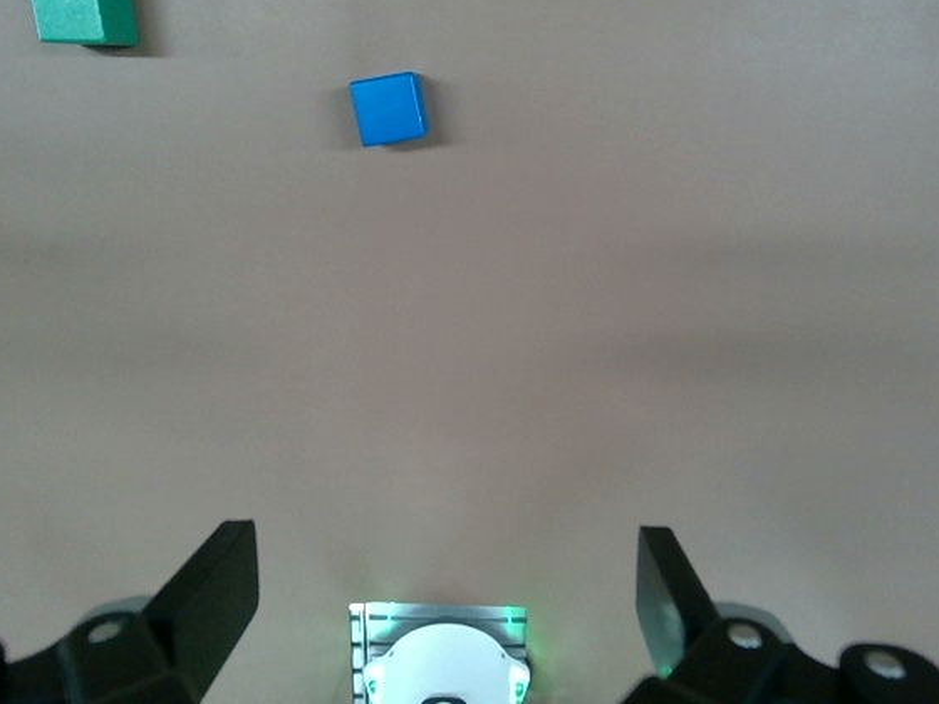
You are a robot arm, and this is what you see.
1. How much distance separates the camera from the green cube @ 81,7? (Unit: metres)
About 0.470 metres.
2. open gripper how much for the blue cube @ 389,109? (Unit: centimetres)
I'd say 5.2 centimetres.
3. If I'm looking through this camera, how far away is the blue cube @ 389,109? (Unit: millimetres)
That's 501 millimetres.
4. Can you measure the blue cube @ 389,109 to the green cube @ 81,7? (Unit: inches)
Straight line: 9.2 inches.
